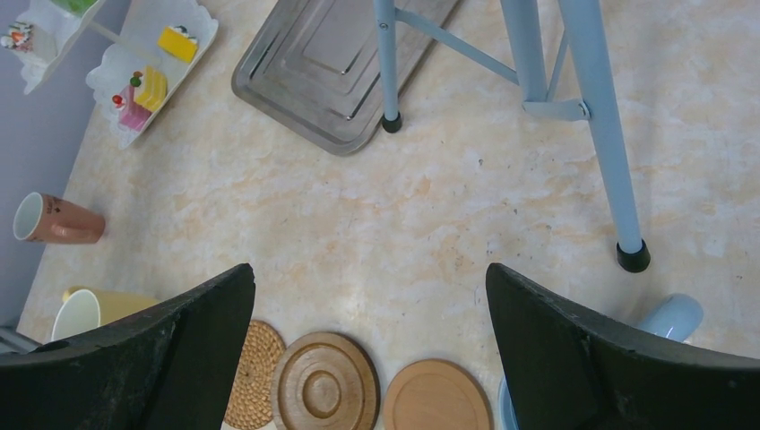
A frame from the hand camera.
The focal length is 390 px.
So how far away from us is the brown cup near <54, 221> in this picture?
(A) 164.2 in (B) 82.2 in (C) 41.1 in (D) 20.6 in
D
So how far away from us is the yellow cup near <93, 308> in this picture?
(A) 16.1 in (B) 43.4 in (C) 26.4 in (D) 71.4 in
A
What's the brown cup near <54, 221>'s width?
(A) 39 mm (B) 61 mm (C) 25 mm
B
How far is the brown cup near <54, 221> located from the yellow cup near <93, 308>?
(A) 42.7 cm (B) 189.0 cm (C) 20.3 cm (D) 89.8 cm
C
